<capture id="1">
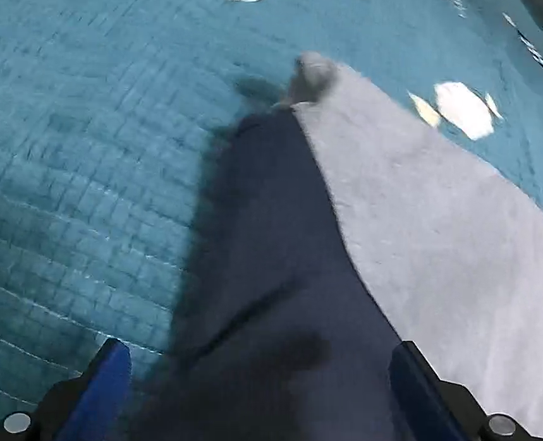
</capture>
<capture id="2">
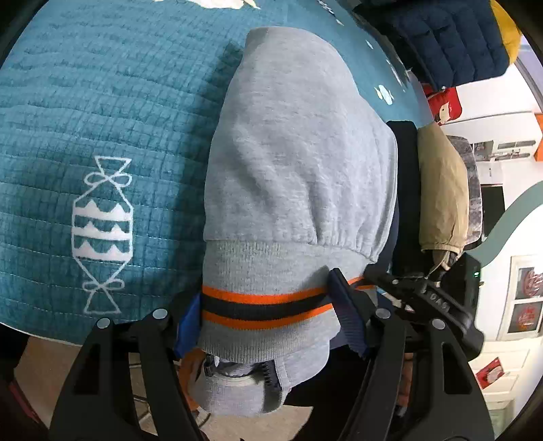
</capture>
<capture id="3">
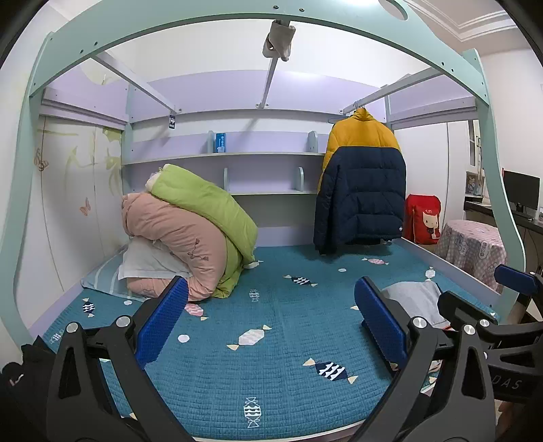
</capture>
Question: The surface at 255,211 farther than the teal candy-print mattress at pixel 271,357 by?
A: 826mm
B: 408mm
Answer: A

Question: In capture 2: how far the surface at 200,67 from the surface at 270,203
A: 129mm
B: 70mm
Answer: A

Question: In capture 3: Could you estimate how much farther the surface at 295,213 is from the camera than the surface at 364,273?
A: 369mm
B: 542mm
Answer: A

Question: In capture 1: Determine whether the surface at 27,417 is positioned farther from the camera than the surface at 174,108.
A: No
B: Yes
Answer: A

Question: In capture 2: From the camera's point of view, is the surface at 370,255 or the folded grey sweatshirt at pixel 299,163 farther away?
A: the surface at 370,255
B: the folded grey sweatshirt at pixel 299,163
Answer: A

